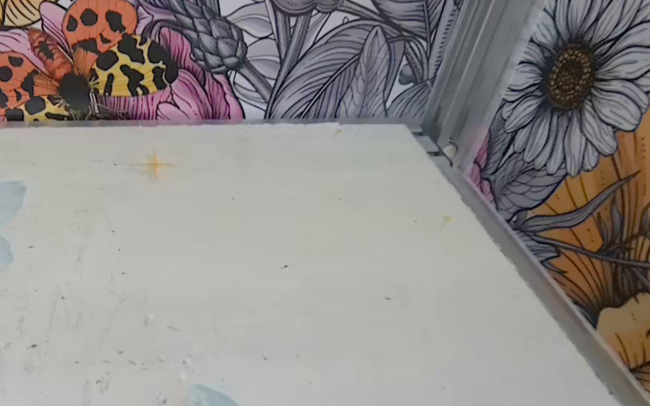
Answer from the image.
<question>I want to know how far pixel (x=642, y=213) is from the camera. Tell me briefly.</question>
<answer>15 in from the camera.</answer>
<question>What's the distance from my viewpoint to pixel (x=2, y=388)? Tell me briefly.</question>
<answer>About 8 in from the camera.</answer>
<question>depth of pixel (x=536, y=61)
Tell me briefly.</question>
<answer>Roughly 18 in.</answer>
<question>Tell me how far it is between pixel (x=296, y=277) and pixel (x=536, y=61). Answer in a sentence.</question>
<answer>I'd say 10 in.</answer>
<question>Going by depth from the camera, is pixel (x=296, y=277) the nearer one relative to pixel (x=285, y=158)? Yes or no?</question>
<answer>Yes</answer>
